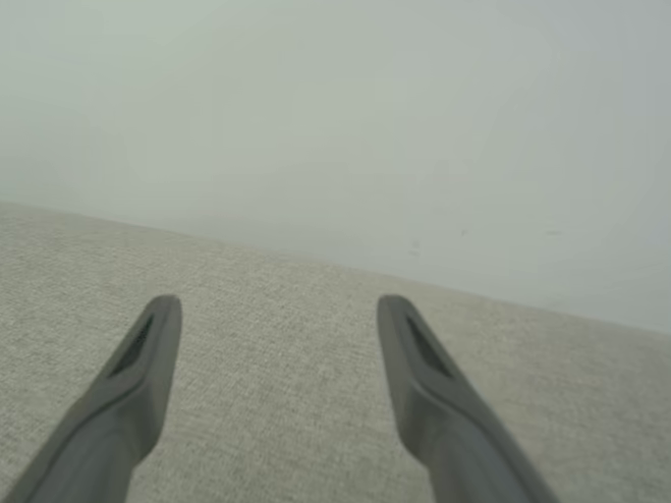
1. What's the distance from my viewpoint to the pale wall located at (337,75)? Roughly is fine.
44 cm
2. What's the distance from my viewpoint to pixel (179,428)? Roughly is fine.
16 cm
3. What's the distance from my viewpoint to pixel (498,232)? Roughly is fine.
45 cm
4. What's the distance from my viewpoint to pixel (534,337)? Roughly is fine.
24 cm
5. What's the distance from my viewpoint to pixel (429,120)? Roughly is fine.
44 cm
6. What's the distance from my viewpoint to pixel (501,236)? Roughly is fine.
45 cm
